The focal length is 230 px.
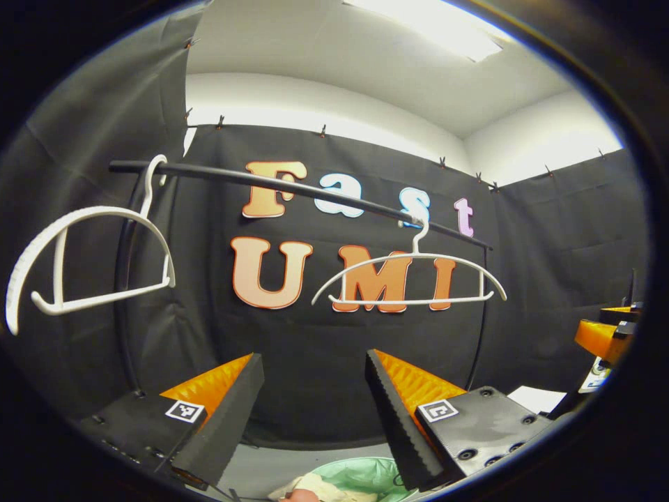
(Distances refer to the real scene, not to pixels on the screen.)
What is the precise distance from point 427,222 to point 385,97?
89.40 inches

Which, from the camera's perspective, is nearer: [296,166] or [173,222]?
[173,222]

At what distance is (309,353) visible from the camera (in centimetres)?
88.8

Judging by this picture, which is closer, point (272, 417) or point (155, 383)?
point (155, 383)

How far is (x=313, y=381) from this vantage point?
0.88 meters

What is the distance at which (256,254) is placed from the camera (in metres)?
0.86

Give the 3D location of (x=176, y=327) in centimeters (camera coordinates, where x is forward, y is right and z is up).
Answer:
(69.6, -64.0, -35.8)

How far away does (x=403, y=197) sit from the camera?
3.479 ft

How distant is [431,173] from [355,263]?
2.638 feet

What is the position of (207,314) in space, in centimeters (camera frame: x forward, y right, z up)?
(82.4, -55.0, -31.5)

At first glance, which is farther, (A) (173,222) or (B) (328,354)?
(B) (328,354)

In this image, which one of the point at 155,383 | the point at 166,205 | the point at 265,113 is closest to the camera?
the point at 155,383

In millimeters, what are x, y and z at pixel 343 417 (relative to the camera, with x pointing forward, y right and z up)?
(874, 80, -1009)

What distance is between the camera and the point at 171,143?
2.166ft

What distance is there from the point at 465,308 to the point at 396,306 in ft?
1.50

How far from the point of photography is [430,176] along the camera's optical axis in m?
1.17

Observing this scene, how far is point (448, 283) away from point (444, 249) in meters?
0.20

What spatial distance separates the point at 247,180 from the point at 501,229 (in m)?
1.68

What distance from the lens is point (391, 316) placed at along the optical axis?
964mm

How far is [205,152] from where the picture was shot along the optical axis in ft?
2.81

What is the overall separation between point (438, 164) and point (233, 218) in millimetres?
1247

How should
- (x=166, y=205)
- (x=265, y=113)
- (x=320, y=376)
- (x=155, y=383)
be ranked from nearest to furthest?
1. (x=155, y=383)
2. (x=166, y=205)
3. (x=320, y=376)
4. (x=265, y=113)

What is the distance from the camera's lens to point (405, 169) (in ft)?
3.69
